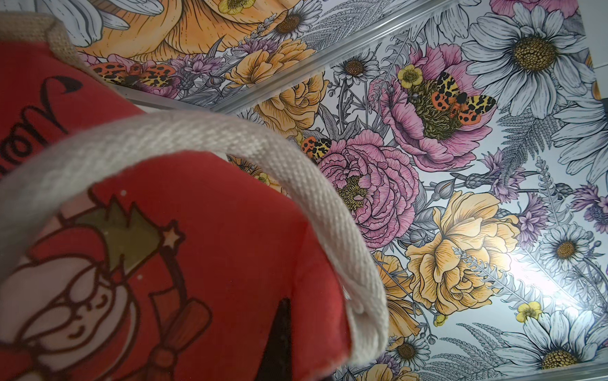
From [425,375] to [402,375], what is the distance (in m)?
0.071

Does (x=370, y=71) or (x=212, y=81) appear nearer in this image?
(x=212, y=81)

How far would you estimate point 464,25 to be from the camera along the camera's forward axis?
1.967ft

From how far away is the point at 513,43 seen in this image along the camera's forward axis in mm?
593

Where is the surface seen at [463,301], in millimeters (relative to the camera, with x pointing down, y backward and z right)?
(312, -733, 481)

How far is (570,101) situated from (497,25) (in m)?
0.254

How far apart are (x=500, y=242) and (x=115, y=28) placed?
3.137 ft

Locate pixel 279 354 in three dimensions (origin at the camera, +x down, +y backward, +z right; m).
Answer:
(0.044, -0.069, -0.007)

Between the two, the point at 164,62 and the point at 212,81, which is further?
the point at 212,81

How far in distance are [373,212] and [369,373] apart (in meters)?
0.531

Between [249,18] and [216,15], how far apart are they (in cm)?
6.1

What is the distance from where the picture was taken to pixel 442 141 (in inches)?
25.99

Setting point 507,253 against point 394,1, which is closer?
point 394,1

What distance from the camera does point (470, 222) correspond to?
2.258 feet

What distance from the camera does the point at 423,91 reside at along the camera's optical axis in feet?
2.109

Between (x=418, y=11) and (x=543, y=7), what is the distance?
11.42 inches

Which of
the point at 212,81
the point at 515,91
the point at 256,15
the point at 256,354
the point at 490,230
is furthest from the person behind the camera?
the point at 490,230

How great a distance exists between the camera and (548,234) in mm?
665

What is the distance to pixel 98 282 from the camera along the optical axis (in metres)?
0.086

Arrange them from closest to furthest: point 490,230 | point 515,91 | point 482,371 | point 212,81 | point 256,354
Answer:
point 256,354
point 212,81
point 515,91
point 490,230
point 482,371

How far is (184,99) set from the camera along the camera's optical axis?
0.567 meters

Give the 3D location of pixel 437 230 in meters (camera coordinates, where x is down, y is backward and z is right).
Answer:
(0.108, -0.706, 0.391)

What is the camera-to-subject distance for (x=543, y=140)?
625 mm
